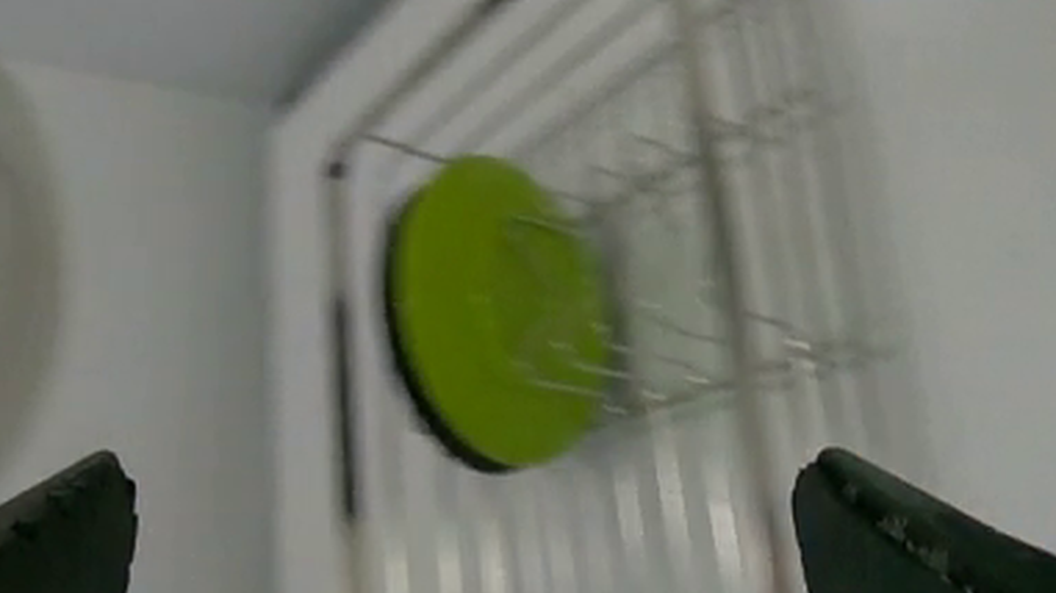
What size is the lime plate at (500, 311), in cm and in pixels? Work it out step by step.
True span ≈ 14.6 cm
Edge pixels: (460, 155), (537, 464)
Span in pixels = √((537 - 460)² + (464 - 155)²) = 318 px
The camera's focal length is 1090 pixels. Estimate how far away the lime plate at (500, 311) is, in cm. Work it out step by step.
Depth = focal length × true span / span in pixels = 1090 × 14.6 / 318 = 50.0 cm
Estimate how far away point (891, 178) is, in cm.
42.7
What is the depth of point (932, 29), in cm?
41.6
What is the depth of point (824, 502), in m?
0.135
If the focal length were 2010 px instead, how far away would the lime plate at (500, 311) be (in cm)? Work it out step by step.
Depth = focal length × true span / span in pixels = 2010 × 14.6 / 318 = 92.3 cm
